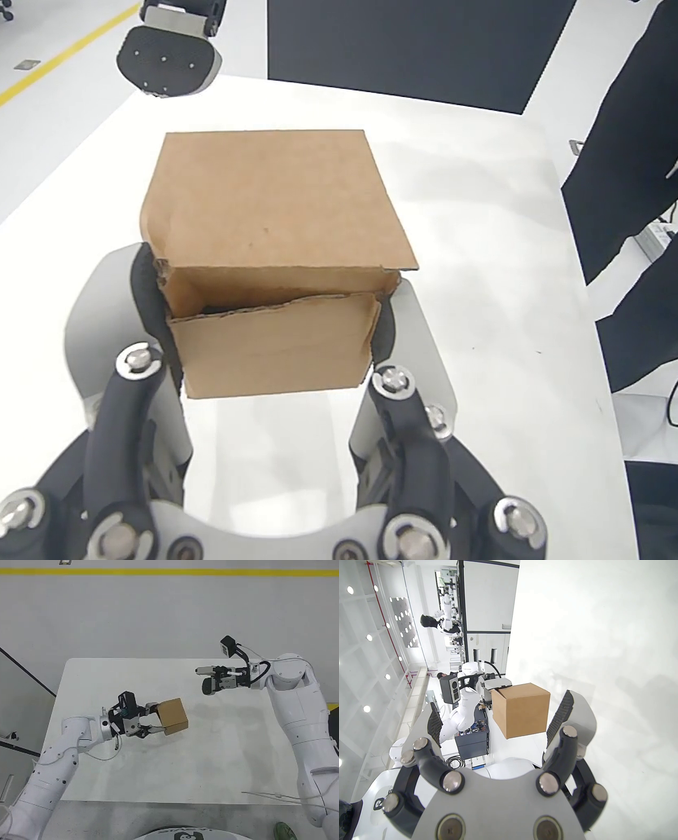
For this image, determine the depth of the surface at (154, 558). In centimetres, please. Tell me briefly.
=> Close to 5.3 centimetres.
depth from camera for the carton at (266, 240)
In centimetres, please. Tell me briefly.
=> That's 11.2 centimetres.
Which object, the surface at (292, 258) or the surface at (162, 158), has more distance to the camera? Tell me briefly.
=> The surface at (162, 158) is the farther one.
